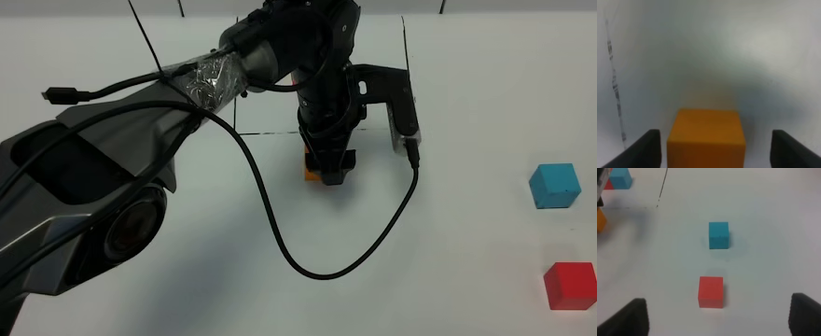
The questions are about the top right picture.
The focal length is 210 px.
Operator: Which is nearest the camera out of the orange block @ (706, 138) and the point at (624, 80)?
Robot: the orange block @ (706, 138)
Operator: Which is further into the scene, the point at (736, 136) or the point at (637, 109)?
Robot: the point at (637, 109)
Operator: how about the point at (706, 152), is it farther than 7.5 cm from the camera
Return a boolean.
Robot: true
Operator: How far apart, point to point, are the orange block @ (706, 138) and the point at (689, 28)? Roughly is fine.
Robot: approximately 6 cm
